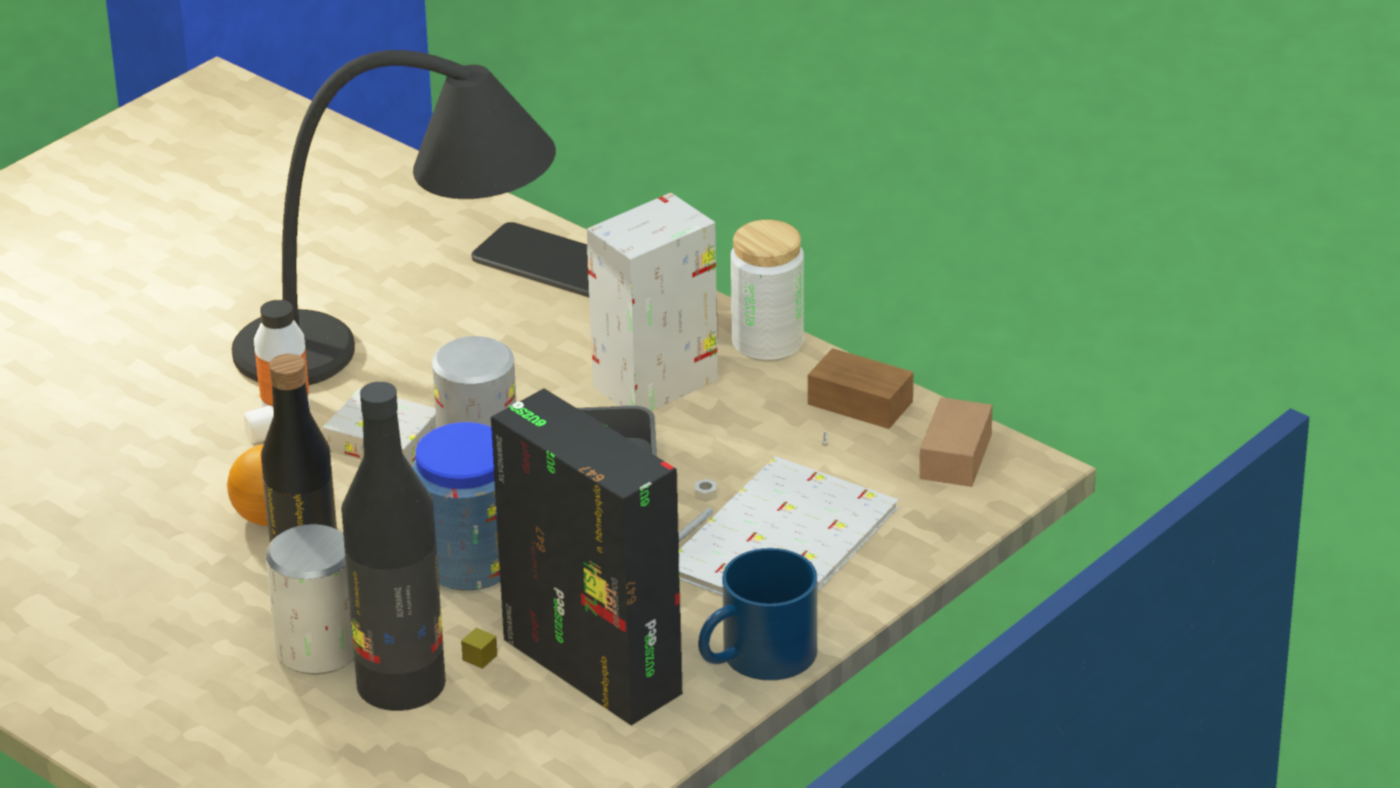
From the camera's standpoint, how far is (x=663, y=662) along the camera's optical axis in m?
3.230

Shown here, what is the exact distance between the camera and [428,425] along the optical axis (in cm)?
355.7

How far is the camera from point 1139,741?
3.313m

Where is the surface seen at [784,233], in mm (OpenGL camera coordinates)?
(79, 150, -3629)

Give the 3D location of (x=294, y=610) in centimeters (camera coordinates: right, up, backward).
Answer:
(-34.1, -18.2, -325.7)

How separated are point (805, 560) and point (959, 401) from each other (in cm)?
33.3

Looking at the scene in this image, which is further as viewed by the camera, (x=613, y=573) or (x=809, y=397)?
(x=809, y=397)

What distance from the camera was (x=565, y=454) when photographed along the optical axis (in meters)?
3.151

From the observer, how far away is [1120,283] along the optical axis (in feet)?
17.134

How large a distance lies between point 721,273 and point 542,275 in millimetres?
1486

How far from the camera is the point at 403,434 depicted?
11.611 ft

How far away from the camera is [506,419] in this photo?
125.68 inches

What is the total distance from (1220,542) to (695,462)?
516 mm

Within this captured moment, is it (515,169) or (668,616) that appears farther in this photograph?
(515,169)

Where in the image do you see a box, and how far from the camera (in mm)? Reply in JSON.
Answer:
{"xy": [653, 303], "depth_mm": 3543}

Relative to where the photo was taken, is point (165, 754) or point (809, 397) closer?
point (165, 754)

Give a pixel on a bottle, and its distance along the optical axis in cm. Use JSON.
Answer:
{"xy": [391, 567], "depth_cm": 317.0}

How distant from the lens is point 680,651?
3.241m

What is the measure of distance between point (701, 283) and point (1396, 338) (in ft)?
5.858
